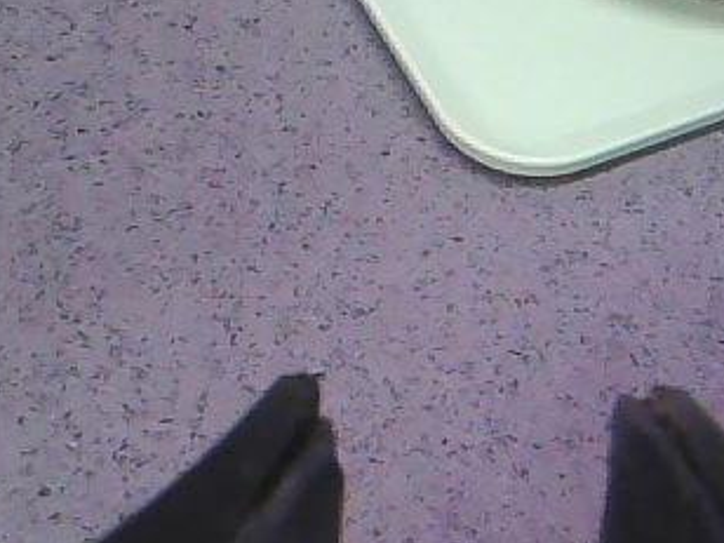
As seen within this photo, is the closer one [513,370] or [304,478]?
[304,478]

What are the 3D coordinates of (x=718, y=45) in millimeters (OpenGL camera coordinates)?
(126, 80, -396)

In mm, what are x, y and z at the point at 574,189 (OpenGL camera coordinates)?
(67, 26, -360)

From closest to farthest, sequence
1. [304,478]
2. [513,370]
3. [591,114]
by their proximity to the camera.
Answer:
[304,478] < [513,370] < [591,114]

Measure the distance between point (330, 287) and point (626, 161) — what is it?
0.107 meters

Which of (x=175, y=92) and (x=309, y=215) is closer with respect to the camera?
(x=309, y=215)

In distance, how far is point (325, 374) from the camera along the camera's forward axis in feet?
1.058

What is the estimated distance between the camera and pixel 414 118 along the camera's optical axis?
37.6 cm

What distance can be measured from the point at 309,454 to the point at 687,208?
0.906 feet

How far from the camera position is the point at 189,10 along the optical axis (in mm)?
402

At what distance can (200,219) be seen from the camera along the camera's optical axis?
1.156ft

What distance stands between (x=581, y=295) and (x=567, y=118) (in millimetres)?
69

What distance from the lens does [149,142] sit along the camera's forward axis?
1.210 feet

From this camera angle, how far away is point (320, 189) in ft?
1.177

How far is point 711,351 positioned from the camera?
12.87 inches

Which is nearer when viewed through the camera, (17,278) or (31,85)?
(17,278)

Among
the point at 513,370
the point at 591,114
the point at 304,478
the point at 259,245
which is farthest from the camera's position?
the point at 591,114

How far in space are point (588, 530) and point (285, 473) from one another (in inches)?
8.44

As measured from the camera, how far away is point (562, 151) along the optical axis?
14.22 inches

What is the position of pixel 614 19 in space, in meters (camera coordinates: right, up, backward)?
(0.090, 0.090, -0.402)

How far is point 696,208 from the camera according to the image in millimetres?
357

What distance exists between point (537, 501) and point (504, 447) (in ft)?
0.056
